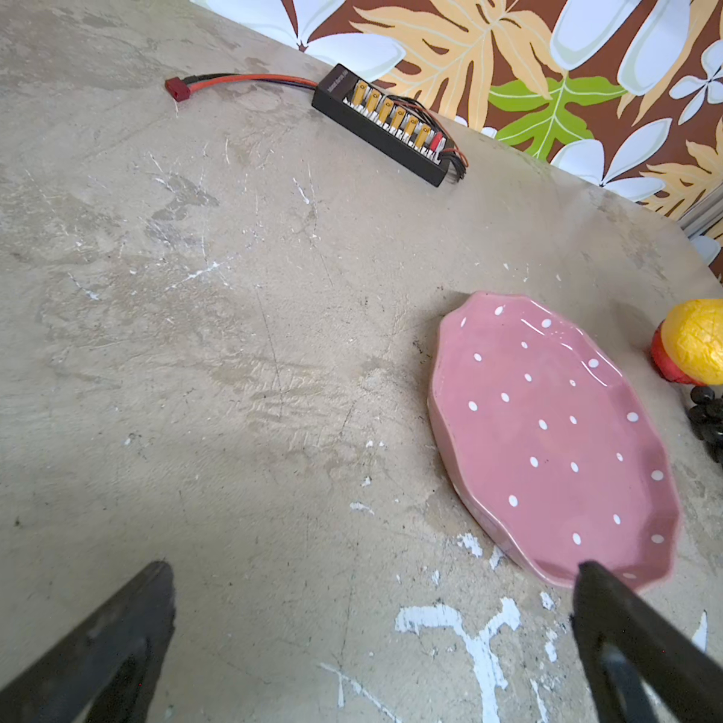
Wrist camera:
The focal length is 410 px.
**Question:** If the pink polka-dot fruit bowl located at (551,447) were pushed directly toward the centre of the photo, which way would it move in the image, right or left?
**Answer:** Left.

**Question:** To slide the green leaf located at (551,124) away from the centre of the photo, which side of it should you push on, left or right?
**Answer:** Left.

